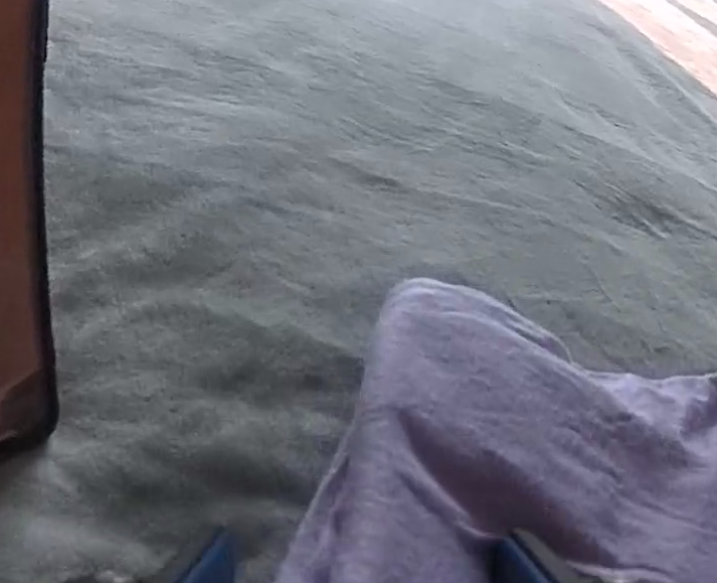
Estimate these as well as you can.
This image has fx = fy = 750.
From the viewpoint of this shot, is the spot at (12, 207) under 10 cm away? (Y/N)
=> N
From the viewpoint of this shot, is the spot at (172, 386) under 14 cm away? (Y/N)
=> N
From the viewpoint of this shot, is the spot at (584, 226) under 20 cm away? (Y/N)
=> N
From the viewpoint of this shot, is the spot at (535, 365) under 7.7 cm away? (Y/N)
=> N
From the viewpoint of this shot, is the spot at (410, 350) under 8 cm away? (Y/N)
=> N
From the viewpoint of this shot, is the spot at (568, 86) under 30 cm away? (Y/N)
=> N
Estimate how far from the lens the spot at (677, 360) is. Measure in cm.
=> 26
